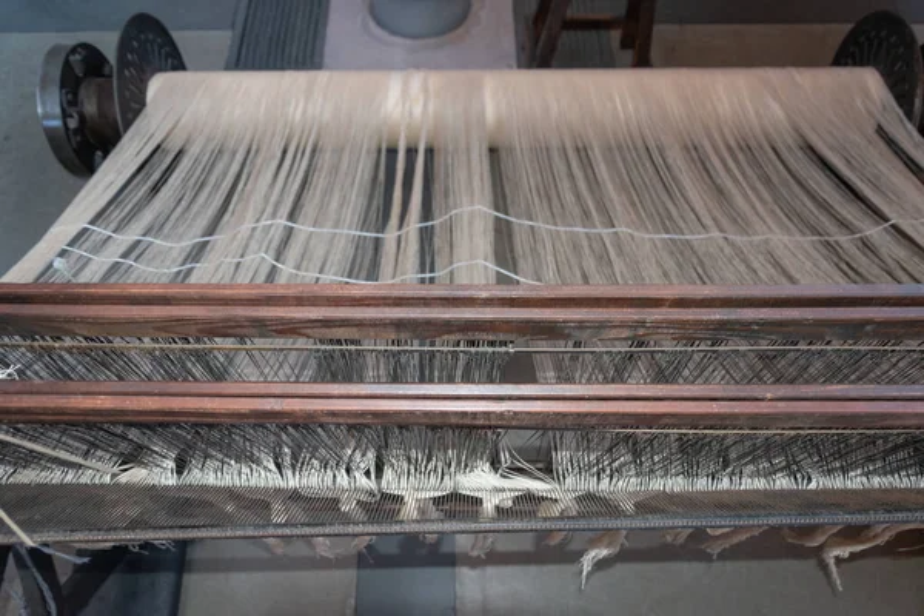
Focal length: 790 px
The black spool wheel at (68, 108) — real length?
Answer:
Roughly 0.24m
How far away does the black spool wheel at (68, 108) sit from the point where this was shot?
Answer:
Roughly 1.45m
